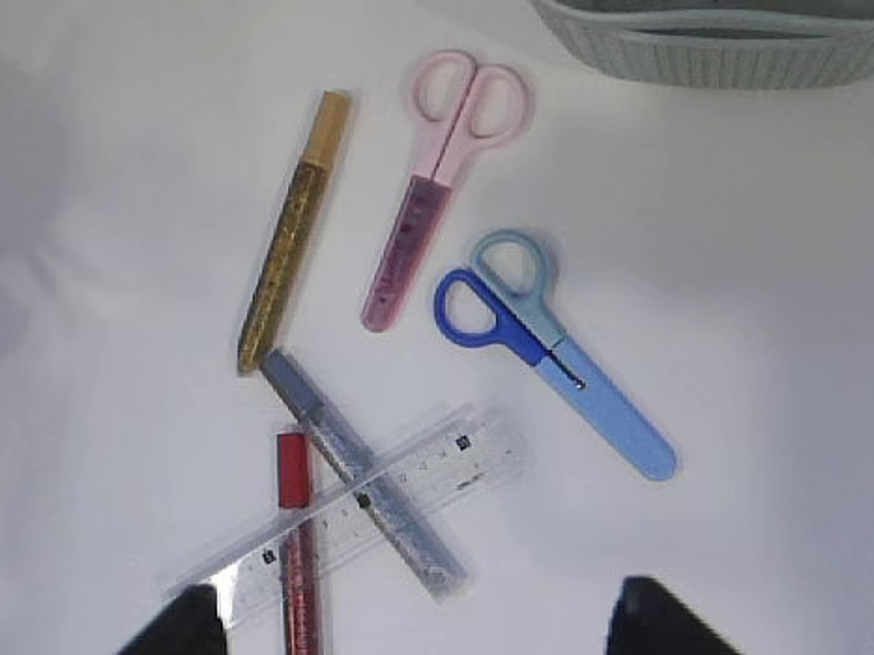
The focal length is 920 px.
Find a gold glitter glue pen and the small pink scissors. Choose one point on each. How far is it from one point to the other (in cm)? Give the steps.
Gold glitter glue pen: pixel (289, 232), depth ≈ 40.4 cm
Small pink scissors: pixel (435, 178), depth ≈ 39.7 cm
Gap in the image plane ≈ 6.8 cm
Depth gap = 40.4 - 39.7 = 0.7 cm
Total distance = √(gap in the image plane² + depth gap²) = √(6.8² + 0.7²) = 6.8 cm
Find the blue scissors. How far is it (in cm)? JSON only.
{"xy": [556, 358], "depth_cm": 37.6}
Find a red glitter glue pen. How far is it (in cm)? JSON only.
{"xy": [300, 599], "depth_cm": 39.9}
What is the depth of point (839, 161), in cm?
35.3
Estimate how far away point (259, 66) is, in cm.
42.3
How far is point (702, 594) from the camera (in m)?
0.363
